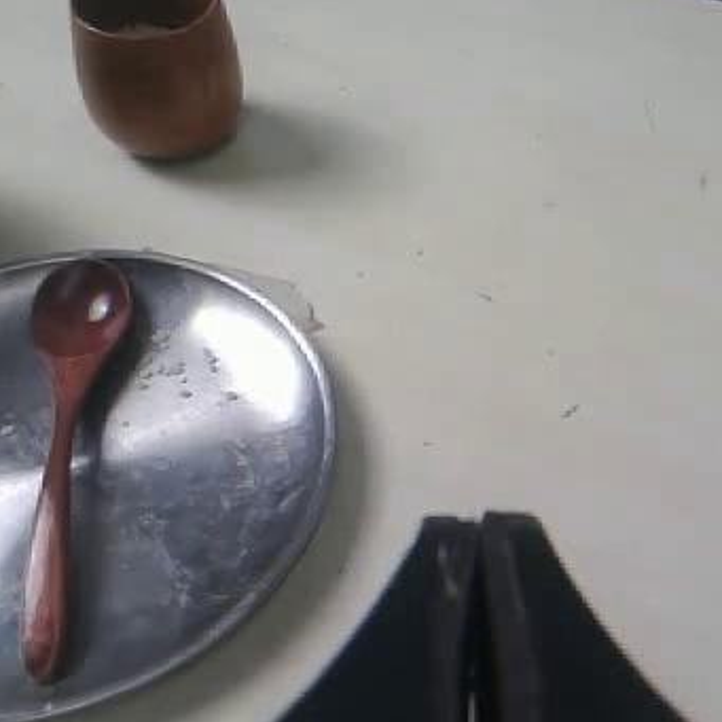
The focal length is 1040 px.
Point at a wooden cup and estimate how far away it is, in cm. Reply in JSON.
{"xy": [155, 47], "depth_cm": 45.3}
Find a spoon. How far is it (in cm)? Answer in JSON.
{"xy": [83, 301], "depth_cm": 43.0}
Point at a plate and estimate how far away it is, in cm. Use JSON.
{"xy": [206, 443], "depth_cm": 40.0}
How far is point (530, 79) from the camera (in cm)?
58.4
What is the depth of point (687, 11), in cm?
64.3
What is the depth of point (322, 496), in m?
0.376
